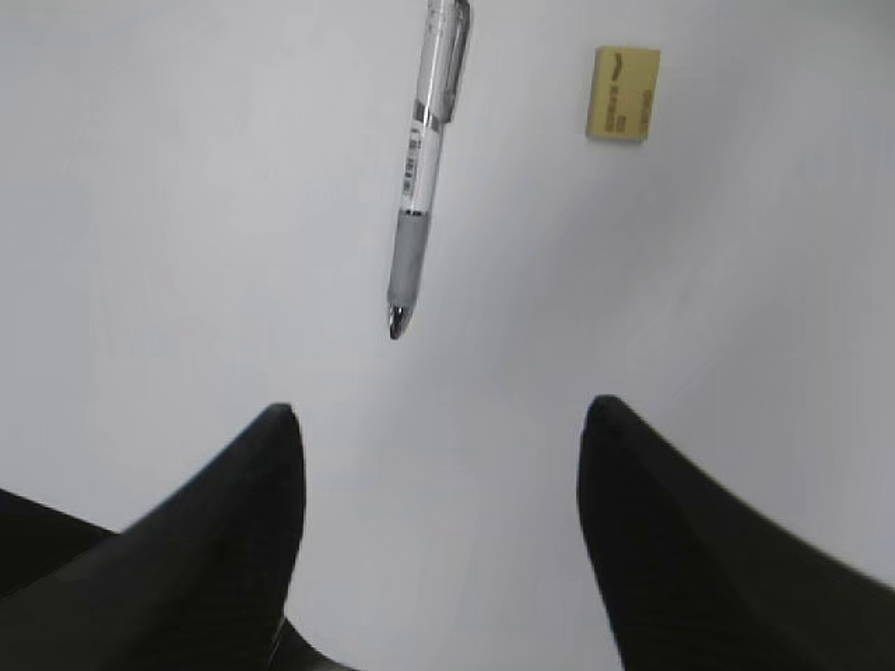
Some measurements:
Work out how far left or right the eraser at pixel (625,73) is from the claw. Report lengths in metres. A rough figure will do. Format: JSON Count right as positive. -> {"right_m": 0.07}
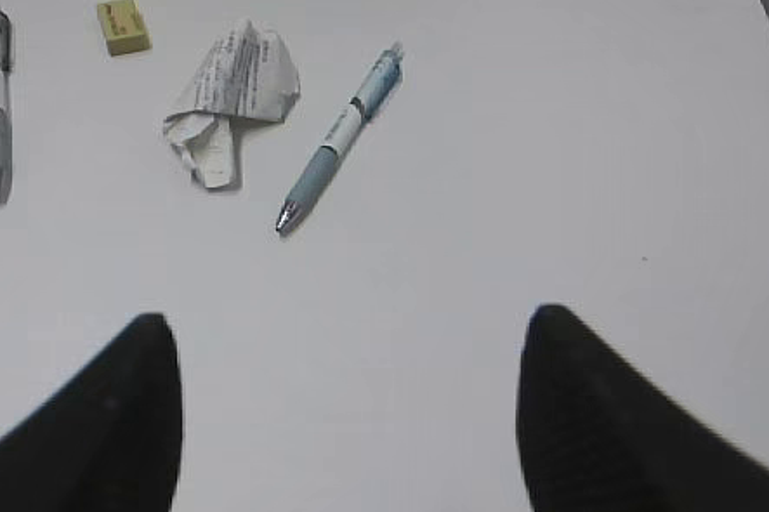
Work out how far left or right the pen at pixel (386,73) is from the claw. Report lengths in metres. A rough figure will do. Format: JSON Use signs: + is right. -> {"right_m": 0.02}
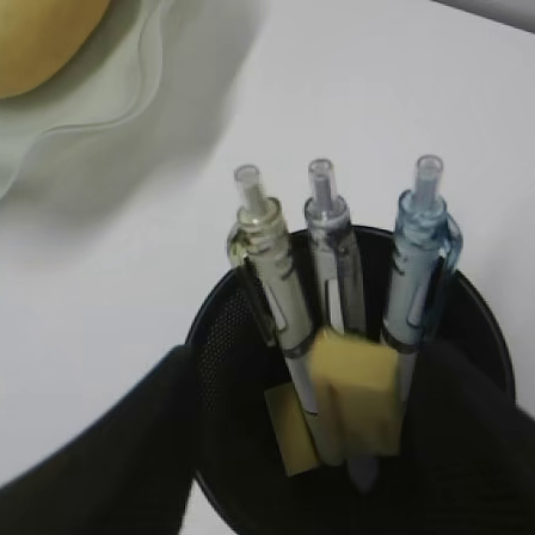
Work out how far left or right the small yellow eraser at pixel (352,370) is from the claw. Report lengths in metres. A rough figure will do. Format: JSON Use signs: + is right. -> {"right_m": 0.01}
